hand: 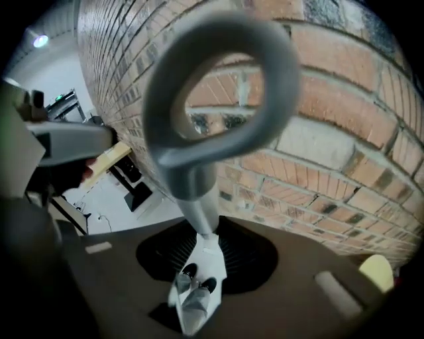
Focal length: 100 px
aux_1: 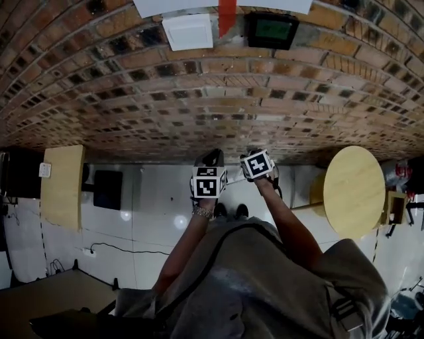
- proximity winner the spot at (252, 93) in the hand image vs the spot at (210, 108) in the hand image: the spot at (252, 93) in the hand image
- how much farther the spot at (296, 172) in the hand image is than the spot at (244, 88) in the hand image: 0.032m
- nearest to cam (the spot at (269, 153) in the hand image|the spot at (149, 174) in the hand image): the spot at (269, 153) in the hand image
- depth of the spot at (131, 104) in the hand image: 0.314m
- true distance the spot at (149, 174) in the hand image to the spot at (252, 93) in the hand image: 1.220m
